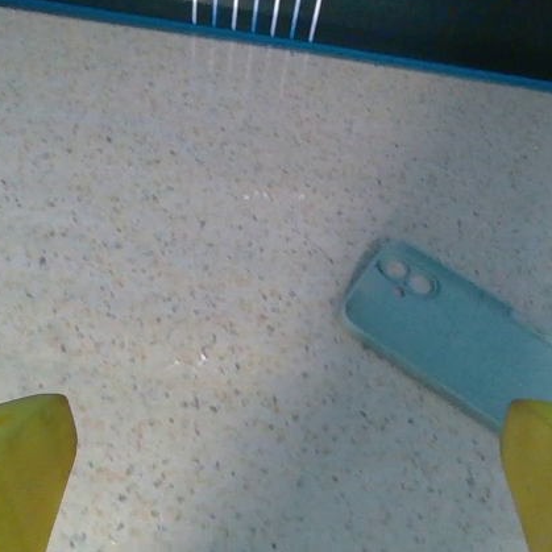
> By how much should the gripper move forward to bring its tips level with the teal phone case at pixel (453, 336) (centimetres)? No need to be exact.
Around 18 cm to go.
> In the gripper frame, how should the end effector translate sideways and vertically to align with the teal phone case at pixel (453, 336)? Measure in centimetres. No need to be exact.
Move 10 cm to the right and 12 cm down.
